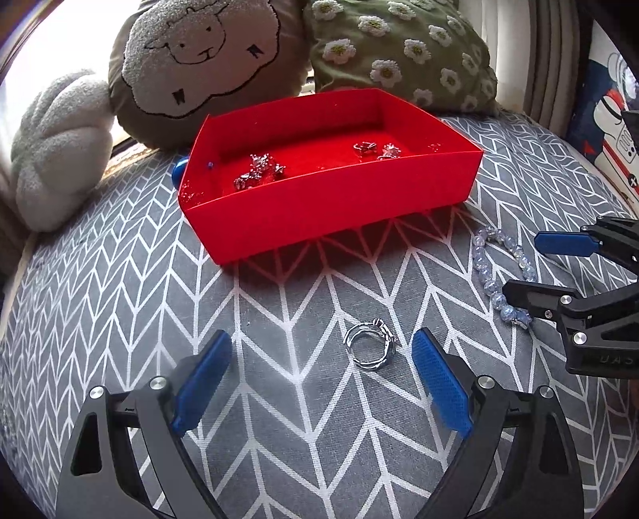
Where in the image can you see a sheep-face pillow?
[196,60]

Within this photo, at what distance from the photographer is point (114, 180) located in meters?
0.303

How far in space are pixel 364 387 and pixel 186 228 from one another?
0.181 meters

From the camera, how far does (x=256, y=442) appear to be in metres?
0.091

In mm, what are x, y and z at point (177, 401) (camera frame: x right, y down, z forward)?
(-46, 44, 61)

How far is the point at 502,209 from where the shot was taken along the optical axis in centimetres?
16.8

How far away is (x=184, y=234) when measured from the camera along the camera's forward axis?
183mm

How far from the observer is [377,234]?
0.533ft

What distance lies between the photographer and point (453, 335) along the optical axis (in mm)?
115

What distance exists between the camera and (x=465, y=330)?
0.115 meters

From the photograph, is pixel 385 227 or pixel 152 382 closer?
pixel 152 382

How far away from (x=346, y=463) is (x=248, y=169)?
0.251 metres

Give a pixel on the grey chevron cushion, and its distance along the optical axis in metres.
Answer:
(120, 288), 0.155 metres

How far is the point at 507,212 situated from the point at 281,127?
0.252 m

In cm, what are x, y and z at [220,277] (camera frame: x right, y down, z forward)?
(-6.5, 0.8, 15.3)

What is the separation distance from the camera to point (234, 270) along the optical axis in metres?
0.155

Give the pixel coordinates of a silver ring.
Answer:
[370,346]

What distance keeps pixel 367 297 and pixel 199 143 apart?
17.2 cm

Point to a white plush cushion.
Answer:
[56,148]

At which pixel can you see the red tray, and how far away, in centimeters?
[328,208], 14.2 centimeters

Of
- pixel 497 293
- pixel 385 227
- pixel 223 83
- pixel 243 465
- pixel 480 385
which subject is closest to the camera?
pixel 480 385

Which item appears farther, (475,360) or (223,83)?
(223,83)
